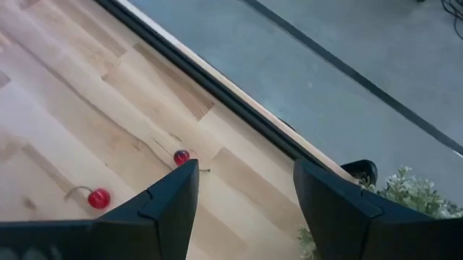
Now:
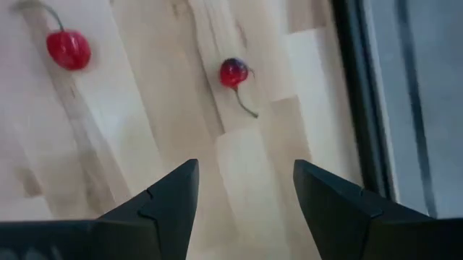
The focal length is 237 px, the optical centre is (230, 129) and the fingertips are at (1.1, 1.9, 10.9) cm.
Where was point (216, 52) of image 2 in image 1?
[167, 152]
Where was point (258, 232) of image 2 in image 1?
[259, 244]
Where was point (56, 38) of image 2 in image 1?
[91, 196]
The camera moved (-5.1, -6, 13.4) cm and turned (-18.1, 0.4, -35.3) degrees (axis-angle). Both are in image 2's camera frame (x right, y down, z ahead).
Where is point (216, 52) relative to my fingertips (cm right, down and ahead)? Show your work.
In image 1: (167, 152)
Lens distortion: small
Without the rotation = (167, 152) rotated by (18.1, -0.4, 35.3) degrees = (184, 37)
Parallax in x = 184 - 216 = -32 px
Pixels from centre = 184 - 230 = -46 px
Depth = (focal length * move right - pixels from centre * move ahead) / parallax = (237 * (-5.1) - (-46) * 13.4) / (-32) = (-1208.7 - (-616.4)) / (-32) = -592.3 / (-32) = 18.5 cm
Right of the camera = (x - centre x) * depth / focal length = (216 - 230) * 18.5 / 237 = -1.1 cm
Down from the camera = (y - centre y) * depth / focal length = (52 - 129) * 18.5 / 237 = -6.0 cm
From the fingertips = (right, down, depth) - fingertips = (-1.1, -6.0, 18.5) - (1.1, 1.9, 10.9) = (-2.2, -7.9, 7.6) cm
Between the fingers? no
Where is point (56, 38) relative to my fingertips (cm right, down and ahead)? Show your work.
In image 1: (91, 196)
Lens distortion: small
Without the rotation = (91, 196) rotated by (18.1, -0.4, 35.3) degrees = (96, 30)
Parallax in x = 96 - 56 = 40 px
Pixels from centre = 96 - 230 = -134 px
Depth = (focal length * move right - pixels from centre * move ahead) / parallax = (237 * (-5.1) - (-134) * 13.4) / 40 = (-1208.7 - (-1795.6)) / 40 = 586.9 / 40 = 14.7 cm
Right of the camera ≈ -10.9 cm
Down from the camera ≈ -5.8 cm
From the fingertips = (right, down, depth) - fingertips = (-10.9, -5.8, 14.7) - (1.1, 1.9, 10.9) = (-12.0, -7.7, 3.8) cm
Between the fingers? no
